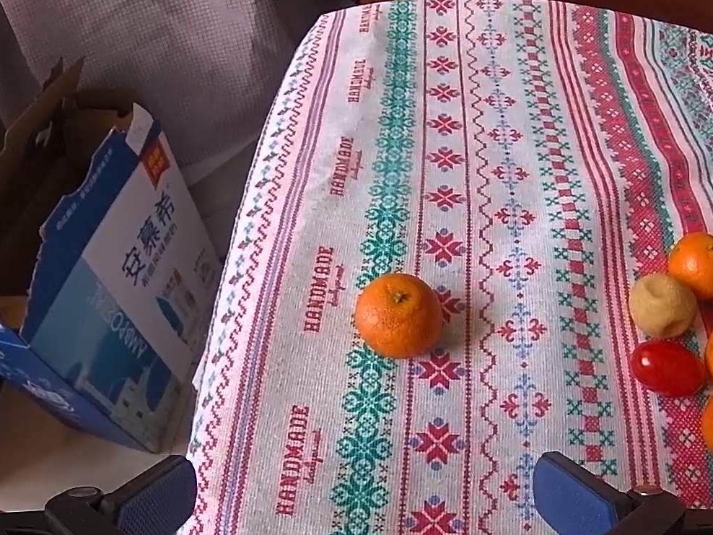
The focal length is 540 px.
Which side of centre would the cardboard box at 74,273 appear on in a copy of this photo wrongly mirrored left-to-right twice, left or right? Left
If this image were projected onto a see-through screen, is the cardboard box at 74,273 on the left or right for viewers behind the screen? Right
